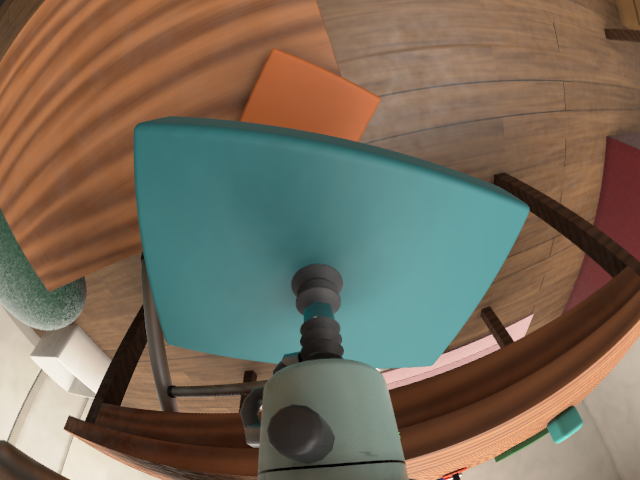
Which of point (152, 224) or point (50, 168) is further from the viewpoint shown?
point (50, 168)

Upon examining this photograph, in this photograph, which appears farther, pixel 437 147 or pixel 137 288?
pixel 137 288

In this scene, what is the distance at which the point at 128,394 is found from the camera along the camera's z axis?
1.686 m

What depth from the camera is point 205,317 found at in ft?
0.433

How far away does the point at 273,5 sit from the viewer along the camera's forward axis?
0.664ft

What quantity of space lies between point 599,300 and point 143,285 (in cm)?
114.0

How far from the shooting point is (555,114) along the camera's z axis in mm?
719

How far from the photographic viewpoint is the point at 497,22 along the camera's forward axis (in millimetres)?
554

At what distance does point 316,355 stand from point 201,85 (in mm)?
303

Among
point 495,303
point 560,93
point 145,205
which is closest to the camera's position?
point 145,205

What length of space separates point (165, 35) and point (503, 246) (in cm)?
38.6

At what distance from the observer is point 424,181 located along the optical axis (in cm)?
10.1

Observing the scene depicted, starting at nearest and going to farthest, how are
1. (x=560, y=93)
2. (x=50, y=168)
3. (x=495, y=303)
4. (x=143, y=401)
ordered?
(x=50, y=168) → (x=560, y=93) → (x=495, y=303) → (x=143, y=401)

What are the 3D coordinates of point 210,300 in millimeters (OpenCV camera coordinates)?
(-57, 32, 126)

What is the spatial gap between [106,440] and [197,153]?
0.662 meters

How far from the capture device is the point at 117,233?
1.073ft

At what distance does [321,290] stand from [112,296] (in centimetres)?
149.6

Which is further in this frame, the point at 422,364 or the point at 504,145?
the point at 504,145

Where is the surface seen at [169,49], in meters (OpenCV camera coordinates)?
(-0.177, -0.225, 0.213)

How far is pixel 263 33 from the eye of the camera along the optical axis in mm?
220

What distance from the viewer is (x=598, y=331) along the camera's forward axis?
23.8 centimetres

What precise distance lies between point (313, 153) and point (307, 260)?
0.156ft

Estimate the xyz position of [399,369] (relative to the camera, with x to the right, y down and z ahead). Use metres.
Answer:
(0.498, 0.811, 1.444)
